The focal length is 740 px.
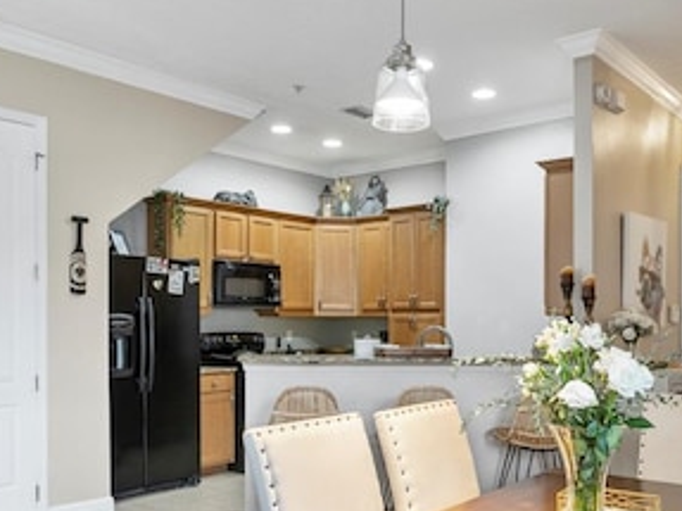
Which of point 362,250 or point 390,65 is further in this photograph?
point 362,250

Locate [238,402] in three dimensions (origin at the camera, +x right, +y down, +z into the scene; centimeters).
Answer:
(-85, 125, 620)

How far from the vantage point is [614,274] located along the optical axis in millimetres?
4433

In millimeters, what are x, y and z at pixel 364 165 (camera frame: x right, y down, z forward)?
(258, -897, 7624)

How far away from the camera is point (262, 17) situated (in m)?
4.17

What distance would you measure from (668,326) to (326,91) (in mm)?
3064

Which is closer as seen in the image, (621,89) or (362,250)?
(621,89)

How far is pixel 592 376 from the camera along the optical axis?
5.35ft

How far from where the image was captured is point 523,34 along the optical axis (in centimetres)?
429

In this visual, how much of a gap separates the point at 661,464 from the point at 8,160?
3.77 m

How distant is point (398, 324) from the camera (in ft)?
22.8

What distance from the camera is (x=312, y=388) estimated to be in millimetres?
4072

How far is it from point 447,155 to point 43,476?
400cm

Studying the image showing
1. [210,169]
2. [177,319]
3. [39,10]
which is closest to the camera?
[39,10]

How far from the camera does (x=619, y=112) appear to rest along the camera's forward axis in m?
4.56

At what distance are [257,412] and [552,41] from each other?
8.96ft

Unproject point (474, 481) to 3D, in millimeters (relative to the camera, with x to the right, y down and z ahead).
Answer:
(454, 768, 2434)

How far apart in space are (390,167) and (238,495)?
3.61 metres

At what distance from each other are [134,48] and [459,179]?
2.86 m

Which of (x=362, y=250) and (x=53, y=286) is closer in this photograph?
(x=53, y=286)

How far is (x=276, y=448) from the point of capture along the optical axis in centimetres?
186

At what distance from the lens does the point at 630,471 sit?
3.59m

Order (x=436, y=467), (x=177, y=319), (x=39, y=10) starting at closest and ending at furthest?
(x=436, y=467) < (x=39, y=10) < (x=177, y=319)
